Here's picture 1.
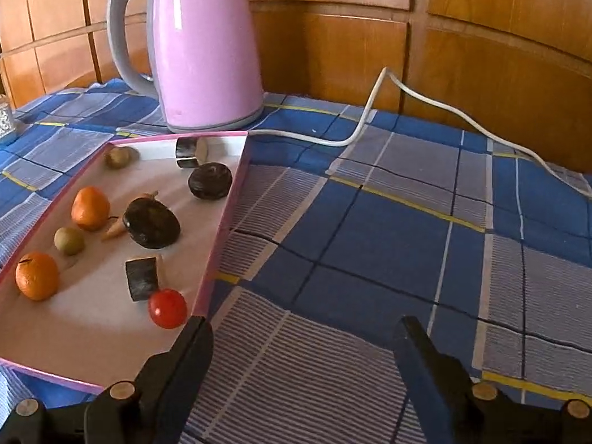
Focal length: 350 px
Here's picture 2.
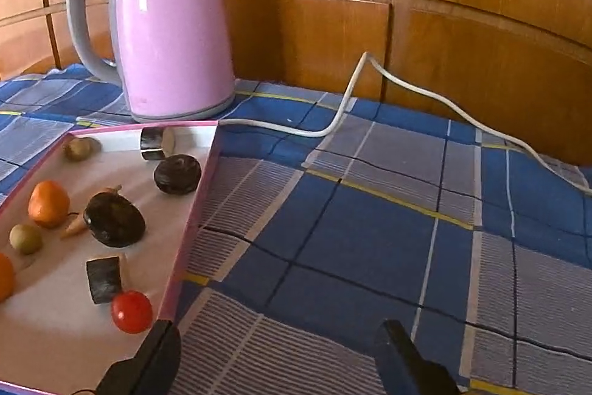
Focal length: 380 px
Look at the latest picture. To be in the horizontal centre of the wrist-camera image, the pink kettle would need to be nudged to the right.
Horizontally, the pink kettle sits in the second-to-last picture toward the left.
